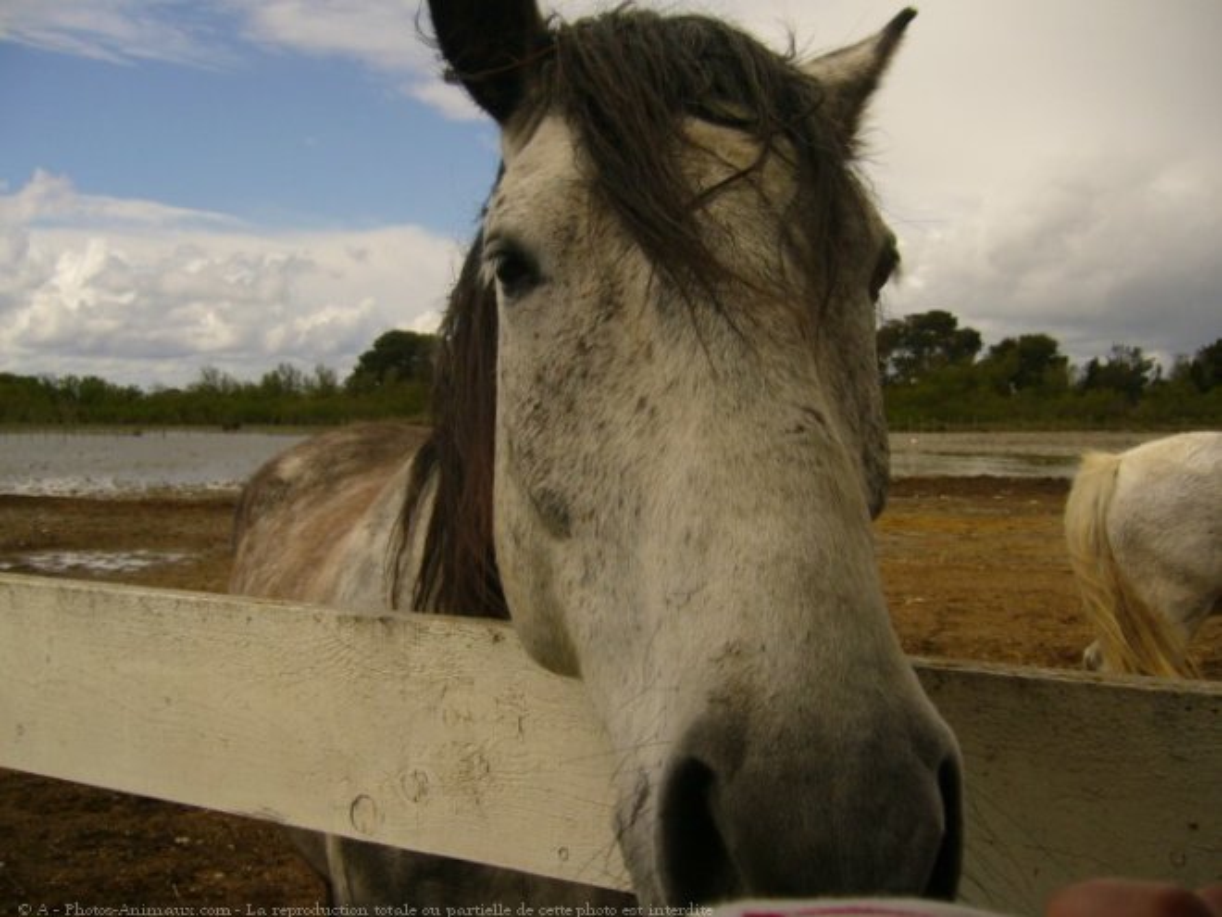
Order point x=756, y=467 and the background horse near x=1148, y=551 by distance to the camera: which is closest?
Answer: point x=756, y=467
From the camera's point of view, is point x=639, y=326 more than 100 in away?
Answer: no
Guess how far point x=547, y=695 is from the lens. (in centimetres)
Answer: about 193.8 cm
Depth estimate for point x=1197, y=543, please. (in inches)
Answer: about 164.4 in
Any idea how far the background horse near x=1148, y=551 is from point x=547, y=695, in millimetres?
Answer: about 2920 mm
